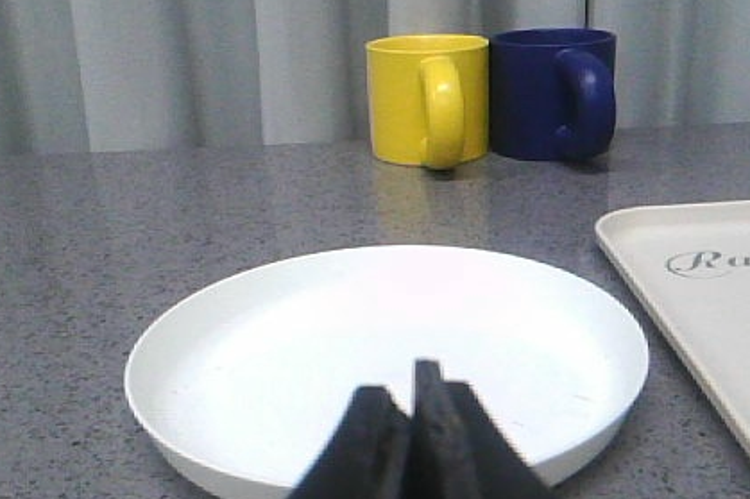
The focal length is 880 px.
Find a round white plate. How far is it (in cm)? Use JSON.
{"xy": [240, 380], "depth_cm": 33.9}
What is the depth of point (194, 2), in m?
0.700
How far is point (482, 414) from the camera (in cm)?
10.9
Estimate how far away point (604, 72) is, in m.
0.569
